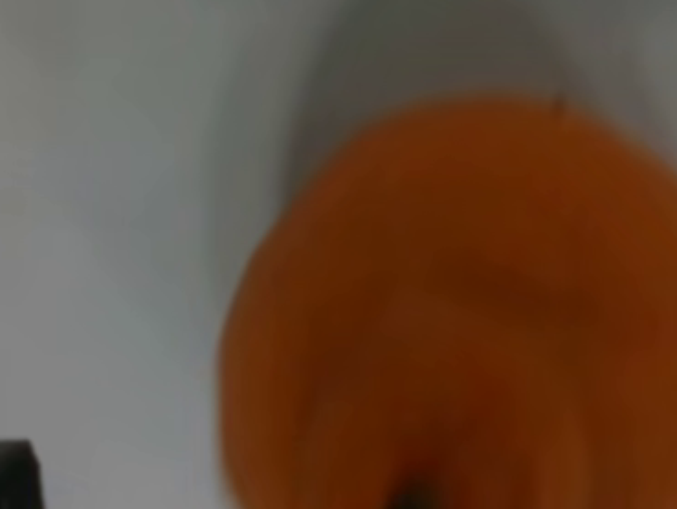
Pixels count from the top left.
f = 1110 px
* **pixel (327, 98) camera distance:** 199 millimeters.
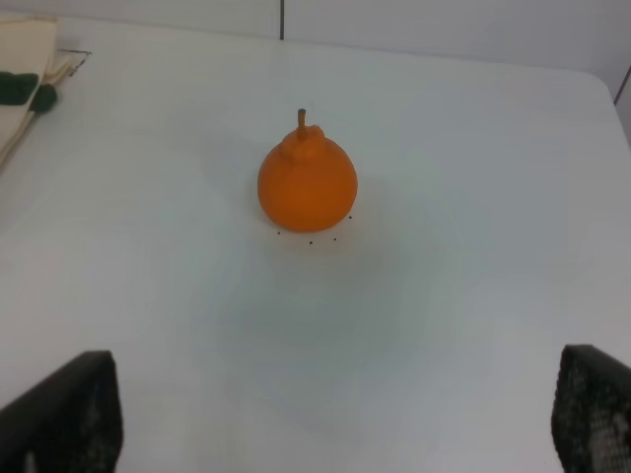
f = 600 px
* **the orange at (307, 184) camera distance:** 426 millimeters.
